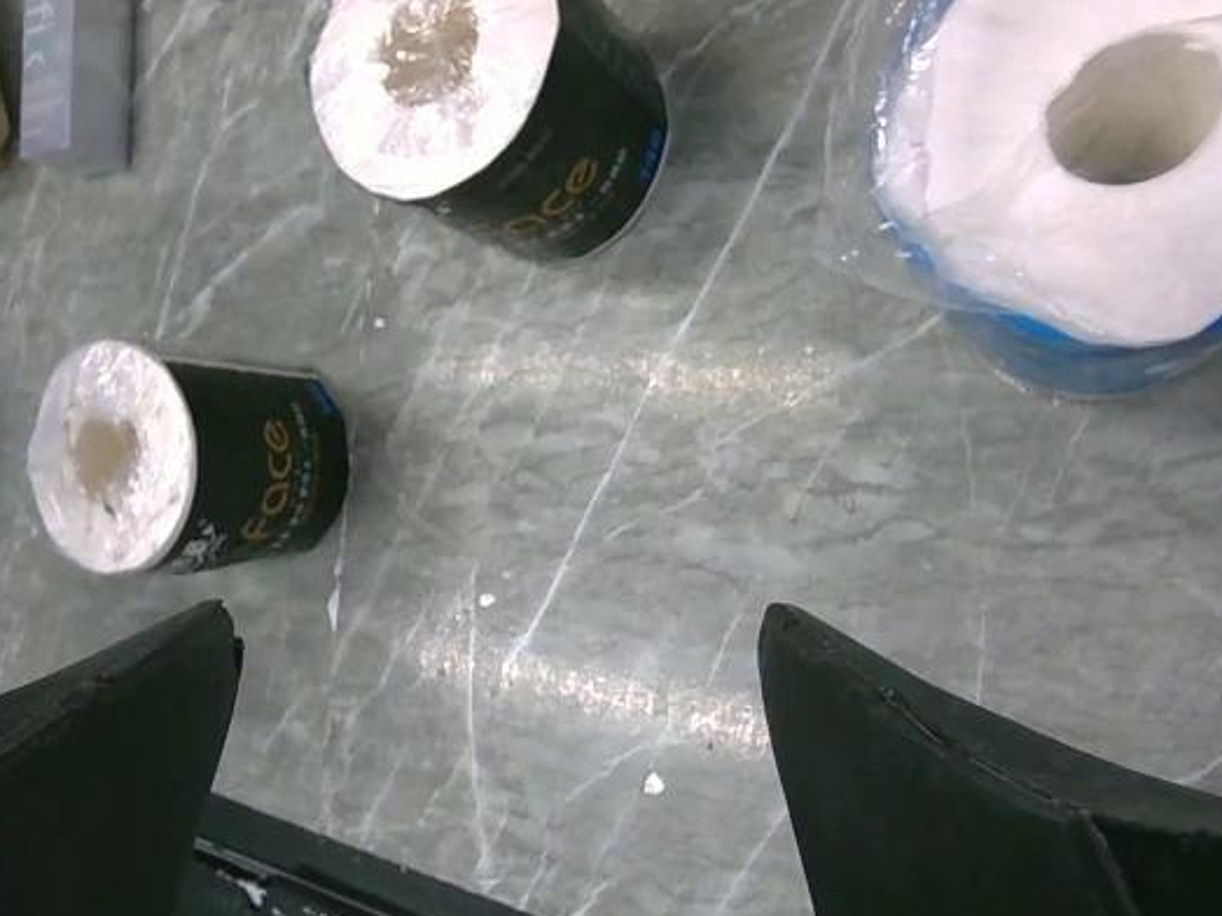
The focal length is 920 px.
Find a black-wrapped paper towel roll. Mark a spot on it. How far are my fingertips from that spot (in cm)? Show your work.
Where the fingertips would meet: at (493, 628), depth ≈ 14.9 cm
Black-wrapped paper towel roll: at (487, 96), depth ≈ 29.2 cm
Forward = object depth − fingertip depth = 29.2 − 14.9 = 14.3 cm
Right of the fingertips ≈ -0.7 cm
Down from the fingertips ≈ -15.1 cm
Distance = √(forward² + right² + down²) = √(14.3² + (-0.7)² + (-15.1)²) = 20.8 cm
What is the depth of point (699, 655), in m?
0.365
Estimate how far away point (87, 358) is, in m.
0.379
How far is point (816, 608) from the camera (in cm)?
34.4
